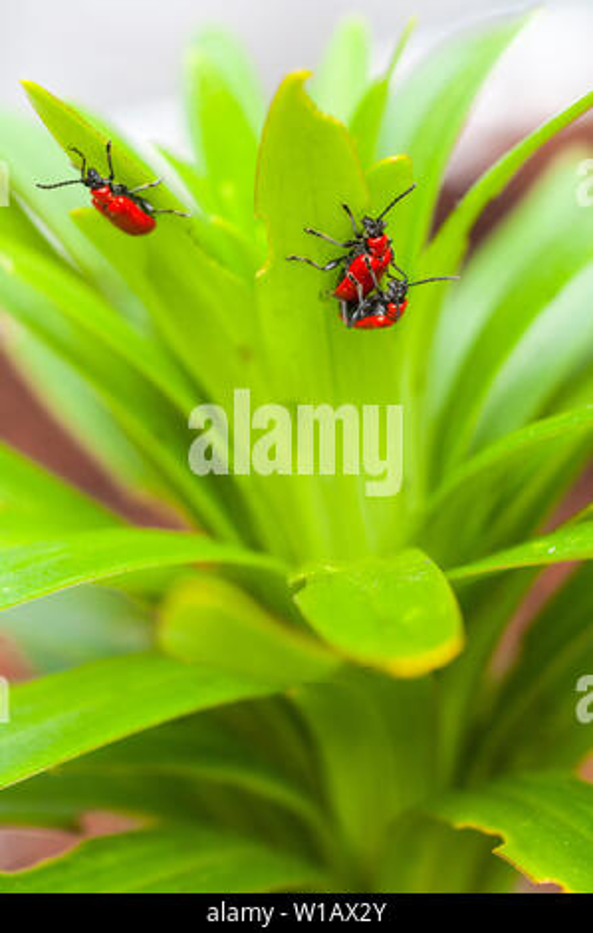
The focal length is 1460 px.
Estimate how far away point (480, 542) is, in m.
0.144
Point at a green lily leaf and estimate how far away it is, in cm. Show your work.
Pixel: (288, 213)
Opposite edges: (300, 399), (304, 74)
Apparent size = √((304 − 300)² + (399 − 74)²) = 325 px
Physical size ≈ 2.6 cm
Distance from the camera = focal length × physical size / apparent size = 1460 × 2.6 / 325 = 11.7 cm
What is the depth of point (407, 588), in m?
0.115
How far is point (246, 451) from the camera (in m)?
0.137
